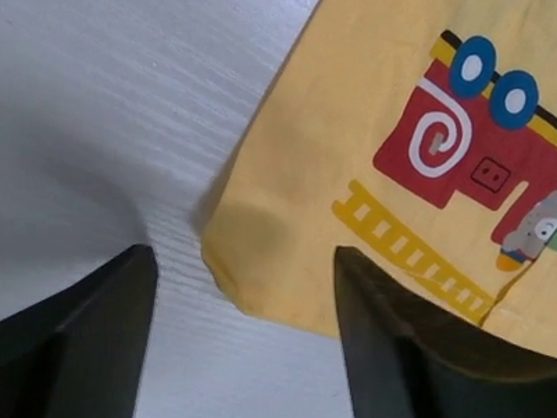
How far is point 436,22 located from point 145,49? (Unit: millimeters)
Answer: approx 82 mm
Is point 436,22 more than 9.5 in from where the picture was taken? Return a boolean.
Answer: False
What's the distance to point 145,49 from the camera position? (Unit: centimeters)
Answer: Approximately 12.9 cm.
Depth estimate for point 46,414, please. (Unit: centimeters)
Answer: 7.7 cm or so.
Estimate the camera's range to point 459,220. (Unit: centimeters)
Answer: About 19.0 cm.
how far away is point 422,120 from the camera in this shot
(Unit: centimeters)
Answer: Maybe 16.7 cm.
